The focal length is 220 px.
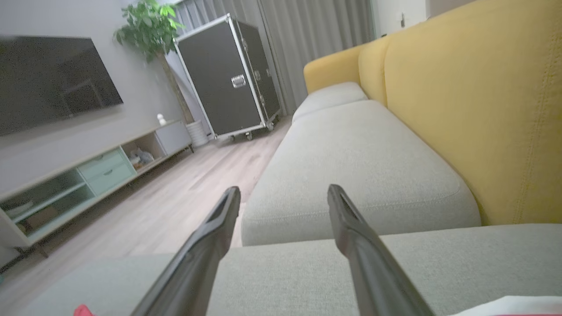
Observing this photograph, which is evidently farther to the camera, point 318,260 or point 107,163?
point 107,163

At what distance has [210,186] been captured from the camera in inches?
67.95

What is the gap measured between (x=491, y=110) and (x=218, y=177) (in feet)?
5.797

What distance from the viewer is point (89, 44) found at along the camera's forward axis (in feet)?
6.903

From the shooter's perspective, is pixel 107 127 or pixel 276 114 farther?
pixel 276 114

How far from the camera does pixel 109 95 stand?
225.0 cm

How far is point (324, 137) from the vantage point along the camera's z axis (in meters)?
0.847

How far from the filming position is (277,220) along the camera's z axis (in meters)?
0.530

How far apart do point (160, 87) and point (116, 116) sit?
0.915 metres

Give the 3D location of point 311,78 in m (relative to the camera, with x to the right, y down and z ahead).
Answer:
(0.346, -1.113, 2.472)

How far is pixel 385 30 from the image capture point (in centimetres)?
224.4

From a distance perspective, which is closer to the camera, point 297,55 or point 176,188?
point 176,188

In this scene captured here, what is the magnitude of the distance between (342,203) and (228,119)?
2.680 meters

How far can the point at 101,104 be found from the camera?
2.158 meters

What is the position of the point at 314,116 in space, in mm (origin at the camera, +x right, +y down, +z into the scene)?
(190, -337, 1237)

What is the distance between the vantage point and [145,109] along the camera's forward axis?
2.759m

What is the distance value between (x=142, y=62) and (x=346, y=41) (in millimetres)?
2768

